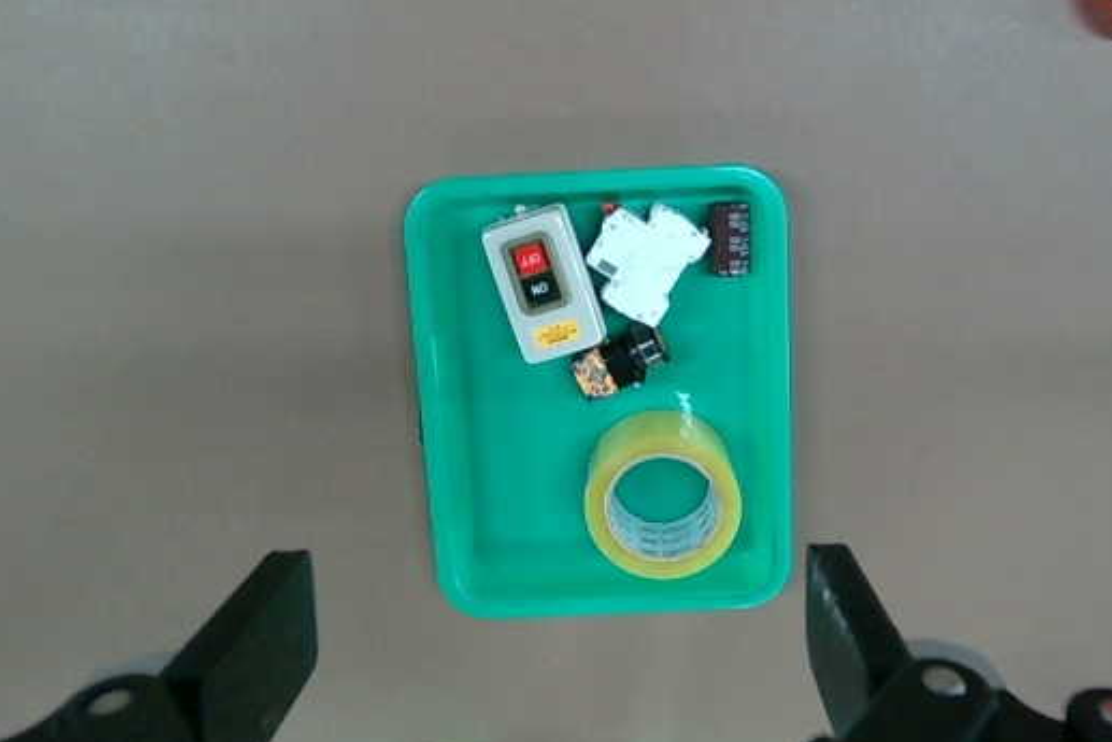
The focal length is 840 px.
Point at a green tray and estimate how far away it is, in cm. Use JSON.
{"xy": [508, 426], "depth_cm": 62.6}
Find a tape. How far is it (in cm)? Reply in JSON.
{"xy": [650, 549], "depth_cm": 60.5}
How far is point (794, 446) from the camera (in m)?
0.631
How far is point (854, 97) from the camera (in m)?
0.582
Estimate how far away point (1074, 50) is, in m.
0.576
